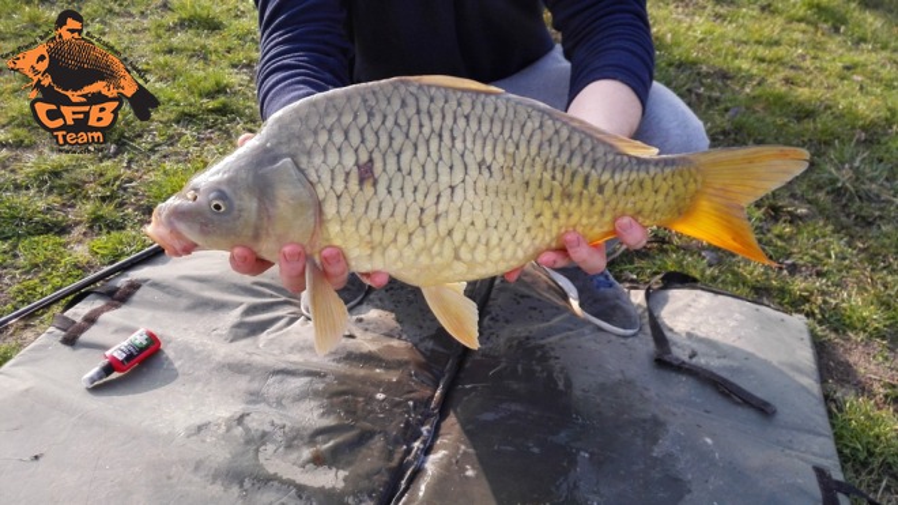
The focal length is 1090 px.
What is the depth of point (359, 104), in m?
0.934
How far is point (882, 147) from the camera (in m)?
1.748
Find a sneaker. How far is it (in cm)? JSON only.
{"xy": [599, 300], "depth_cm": 128.0}
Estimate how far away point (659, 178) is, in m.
0.980
